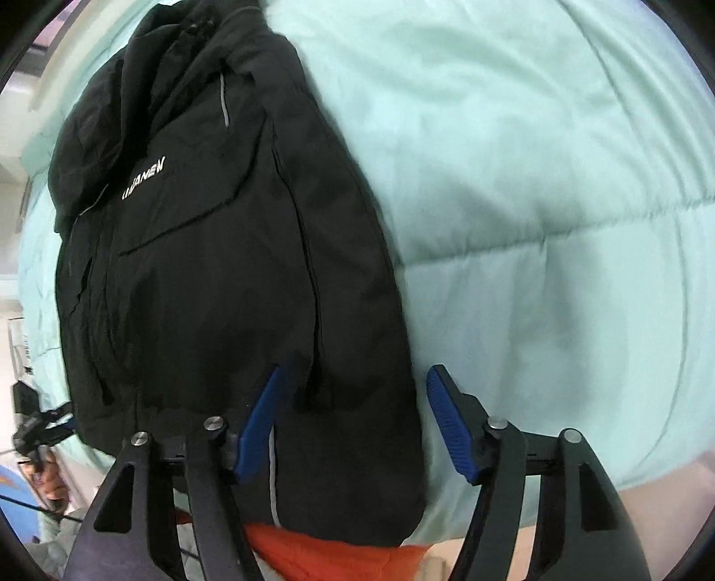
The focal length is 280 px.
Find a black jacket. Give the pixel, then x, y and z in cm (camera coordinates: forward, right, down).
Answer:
(214, 268), at (16.1, -9.2, -1.8)

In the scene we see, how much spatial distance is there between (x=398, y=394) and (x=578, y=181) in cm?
15.7

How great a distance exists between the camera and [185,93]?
0.592 ft

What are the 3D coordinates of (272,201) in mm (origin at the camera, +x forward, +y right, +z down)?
(156, -51, -58)

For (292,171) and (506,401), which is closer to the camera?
(506,401)

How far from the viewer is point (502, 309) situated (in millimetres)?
126

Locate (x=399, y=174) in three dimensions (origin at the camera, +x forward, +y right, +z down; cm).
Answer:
(14.1, 2.4, -6.8)

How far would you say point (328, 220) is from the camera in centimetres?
14.5

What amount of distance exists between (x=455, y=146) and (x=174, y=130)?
0.25 meters

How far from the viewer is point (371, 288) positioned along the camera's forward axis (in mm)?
137

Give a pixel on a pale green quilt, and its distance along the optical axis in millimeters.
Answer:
(536, 179), 117 millimeters

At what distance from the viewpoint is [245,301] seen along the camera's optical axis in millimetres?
153

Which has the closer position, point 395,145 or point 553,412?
point 553,412

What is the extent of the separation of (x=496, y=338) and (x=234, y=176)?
19.0 cm

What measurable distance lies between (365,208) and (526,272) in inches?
3.62

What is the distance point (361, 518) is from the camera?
0.12 meters

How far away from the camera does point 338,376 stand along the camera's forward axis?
136mm

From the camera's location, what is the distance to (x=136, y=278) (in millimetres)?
179
